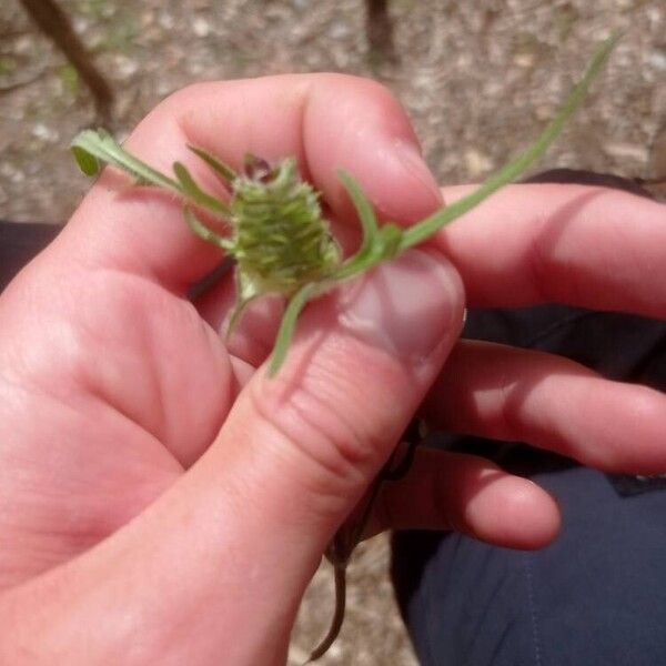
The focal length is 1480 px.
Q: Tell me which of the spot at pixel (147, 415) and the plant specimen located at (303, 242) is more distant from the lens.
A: spot at pixel (147, 415)
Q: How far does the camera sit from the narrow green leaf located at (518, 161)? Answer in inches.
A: 8.0
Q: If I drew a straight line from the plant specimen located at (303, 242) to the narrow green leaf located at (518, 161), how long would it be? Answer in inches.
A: 1.3
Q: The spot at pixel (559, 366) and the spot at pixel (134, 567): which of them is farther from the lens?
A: spot at pixel (559, 366)
